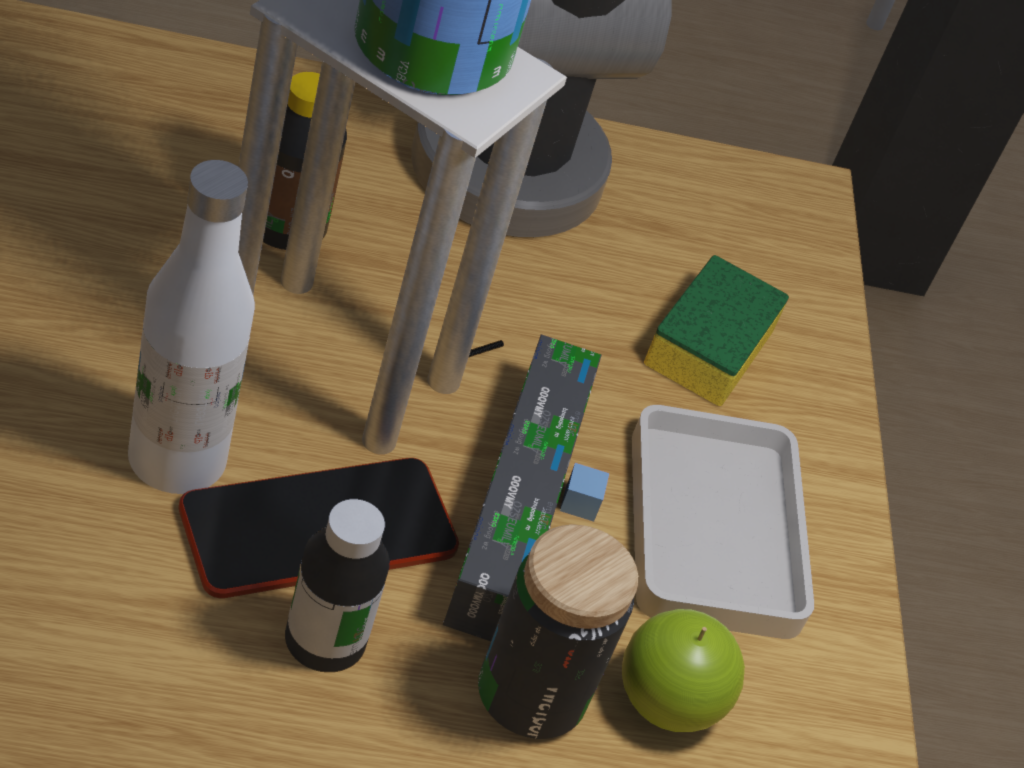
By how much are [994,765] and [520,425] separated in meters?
1.210

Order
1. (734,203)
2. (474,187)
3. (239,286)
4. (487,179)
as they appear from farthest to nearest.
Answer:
(734,203) → (474,187) → (487,179) → (239,286)

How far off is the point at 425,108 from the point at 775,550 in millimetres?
388

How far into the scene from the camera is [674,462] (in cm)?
127.3

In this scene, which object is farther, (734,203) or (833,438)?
(734,203)

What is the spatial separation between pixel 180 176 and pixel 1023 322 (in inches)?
65.71

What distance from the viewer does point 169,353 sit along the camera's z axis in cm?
108.3

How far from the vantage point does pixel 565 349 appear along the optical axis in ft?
4.121

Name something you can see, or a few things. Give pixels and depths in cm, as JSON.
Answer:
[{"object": "box", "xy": [524, 482], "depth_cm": 117.4}, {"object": "jar", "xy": [558, 631], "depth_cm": 103.2}]

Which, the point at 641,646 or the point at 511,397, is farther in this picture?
the point at 511,397

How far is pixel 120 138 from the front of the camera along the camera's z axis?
1363 mm

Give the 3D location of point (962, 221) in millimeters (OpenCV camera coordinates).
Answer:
(602, -217, 2603)

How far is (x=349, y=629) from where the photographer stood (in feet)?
3.547

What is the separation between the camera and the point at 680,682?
1.092m

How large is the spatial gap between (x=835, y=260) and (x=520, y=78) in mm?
445

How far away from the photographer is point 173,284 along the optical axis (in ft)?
3.480

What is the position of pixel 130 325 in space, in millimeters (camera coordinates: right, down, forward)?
(-245, -38, 1251)

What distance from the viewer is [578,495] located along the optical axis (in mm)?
1214
